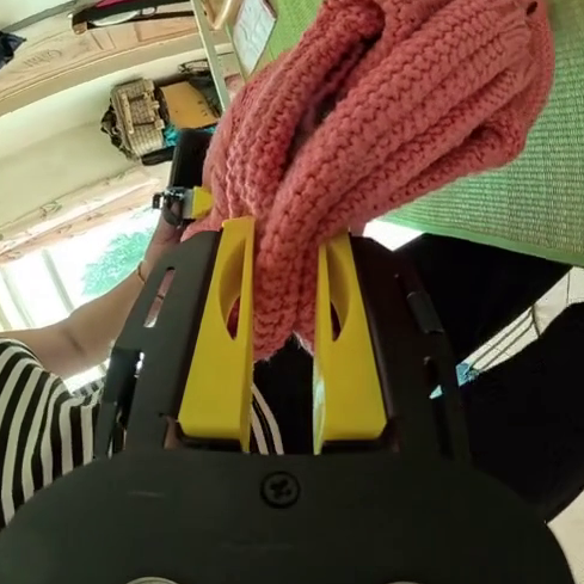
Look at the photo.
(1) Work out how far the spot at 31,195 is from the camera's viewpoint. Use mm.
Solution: About 2501 millimeters.
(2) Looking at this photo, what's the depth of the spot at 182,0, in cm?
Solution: About 89.7 centimeters.
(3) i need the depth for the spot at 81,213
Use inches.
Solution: About 106.8 inches.
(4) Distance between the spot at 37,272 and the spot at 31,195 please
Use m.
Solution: About 0.919 meters.
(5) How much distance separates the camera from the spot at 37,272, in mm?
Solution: About 3021 millimeters.
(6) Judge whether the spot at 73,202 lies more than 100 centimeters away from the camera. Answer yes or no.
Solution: Yes.
